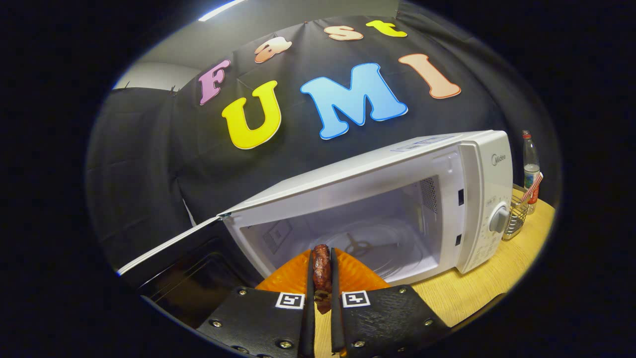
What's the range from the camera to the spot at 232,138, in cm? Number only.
62.5
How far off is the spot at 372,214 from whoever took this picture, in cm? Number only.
42.9
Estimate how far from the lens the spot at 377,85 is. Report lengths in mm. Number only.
469
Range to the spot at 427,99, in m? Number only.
0.417
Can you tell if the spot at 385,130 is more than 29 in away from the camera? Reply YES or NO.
NO
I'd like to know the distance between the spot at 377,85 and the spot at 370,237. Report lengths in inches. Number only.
22.8
